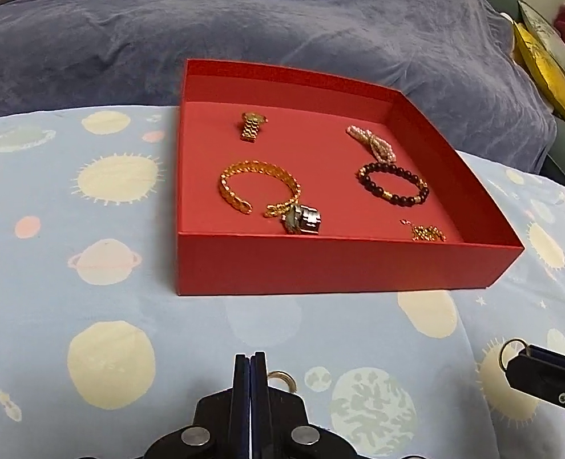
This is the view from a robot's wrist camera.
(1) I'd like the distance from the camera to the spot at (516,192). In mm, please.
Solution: Depth: 415 millimeters.
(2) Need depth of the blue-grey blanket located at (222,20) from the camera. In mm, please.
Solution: The camera is 680 millimeters from the blue-grey blanket located at (222,20).
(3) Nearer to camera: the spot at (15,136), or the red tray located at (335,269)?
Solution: The red tray located at (335,269) is in front.
